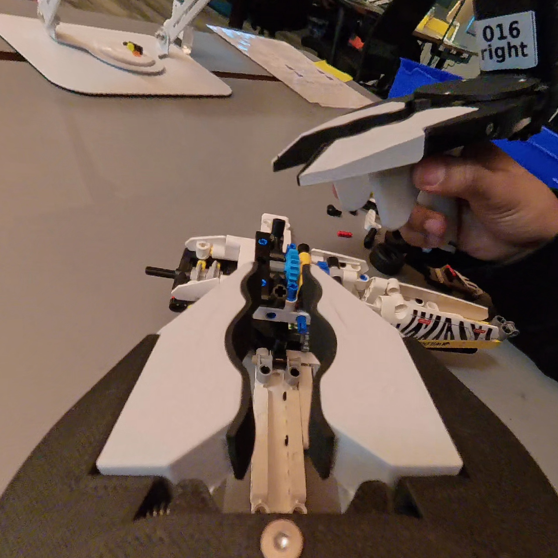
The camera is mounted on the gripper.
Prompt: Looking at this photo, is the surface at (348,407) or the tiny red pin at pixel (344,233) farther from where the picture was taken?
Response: The tiny red pin at pixel (344,233) is deeper.

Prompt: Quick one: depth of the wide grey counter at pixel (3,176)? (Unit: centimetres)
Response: 24.4 centimetres or so.

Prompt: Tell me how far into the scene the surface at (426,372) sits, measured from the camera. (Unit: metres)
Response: Its depth is about 0.081 metres.

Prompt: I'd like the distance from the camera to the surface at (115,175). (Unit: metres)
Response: The camera is 0.285 metres from the surface at (115,175).

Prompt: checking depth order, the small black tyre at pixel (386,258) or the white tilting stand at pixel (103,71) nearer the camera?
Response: the small black tyre

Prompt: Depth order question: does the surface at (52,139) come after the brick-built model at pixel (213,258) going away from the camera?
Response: Yes.

